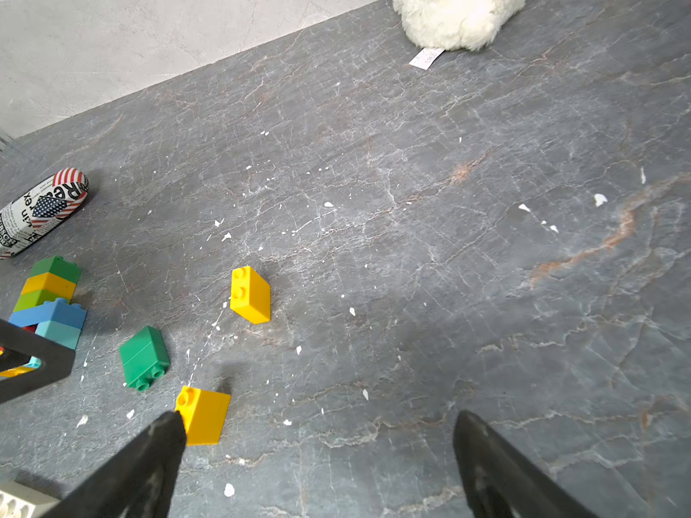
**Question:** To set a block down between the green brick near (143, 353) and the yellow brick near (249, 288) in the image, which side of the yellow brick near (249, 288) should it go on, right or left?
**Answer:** left

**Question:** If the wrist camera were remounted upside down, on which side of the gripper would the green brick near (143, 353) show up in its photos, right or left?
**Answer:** right

